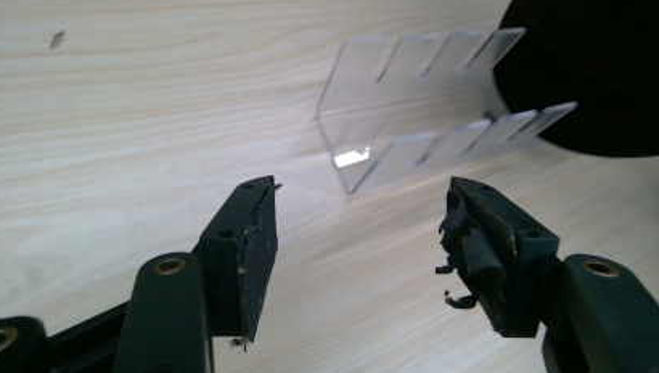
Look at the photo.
- What's the 3D distance the surface at column 376, row 13 to the surface at column 614, row 282?
- 30.6cm
- Let me know the depth of the surface at column 444, row 151.
- 23.4cm
- Depth to the rack @ column 410, row 106, please.
- 27.6cm
- Judging from the image, how far is the surface at column 444, row 151 from the rack @ column 410, row 106?
- 5.9cm
- Estimate how far from the lens the surface at column 126, row 55 is.
- 22.7cm
